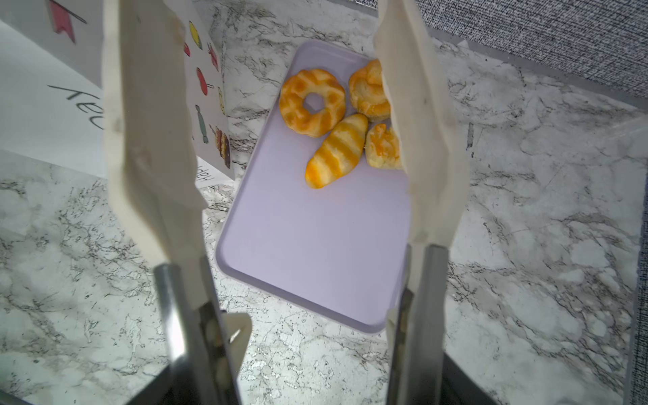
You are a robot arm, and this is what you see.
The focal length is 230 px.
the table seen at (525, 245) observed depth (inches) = 13.6
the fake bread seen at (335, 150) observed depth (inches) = 12.8
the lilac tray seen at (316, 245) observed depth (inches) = 13.2
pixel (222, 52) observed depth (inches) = 15.3
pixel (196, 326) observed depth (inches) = 2.4
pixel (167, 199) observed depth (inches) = 2.6
